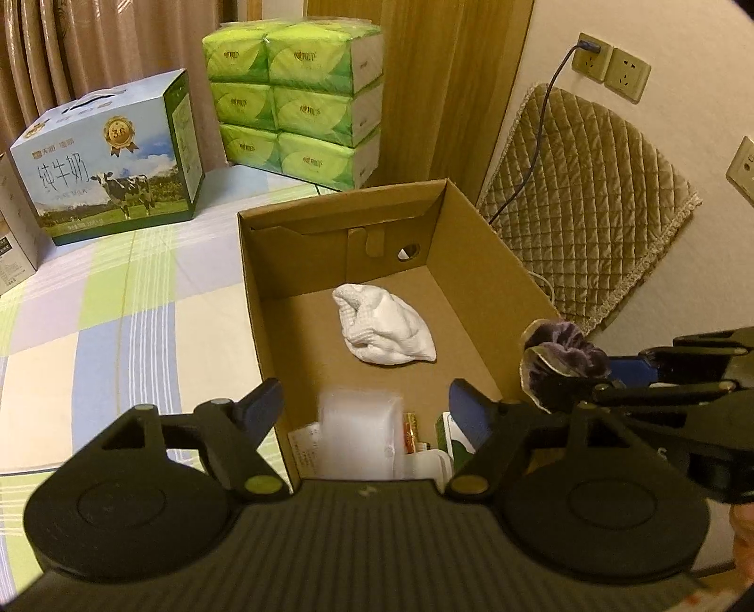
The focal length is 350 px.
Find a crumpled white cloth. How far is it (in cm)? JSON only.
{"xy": [384, 332], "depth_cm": 32.1}
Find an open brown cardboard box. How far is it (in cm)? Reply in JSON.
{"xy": [476, 245], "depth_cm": 32.4}
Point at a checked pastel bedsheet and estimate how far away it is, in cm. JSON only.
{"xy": [118, 306], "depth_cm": 36.0}
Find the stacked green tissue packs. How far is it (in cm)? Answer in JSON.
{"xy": [297, 99], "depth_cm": 41.9}
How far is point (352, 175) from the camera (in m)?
0.49
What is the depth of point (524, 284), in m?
0.27
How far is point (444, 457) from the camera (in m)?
0.25
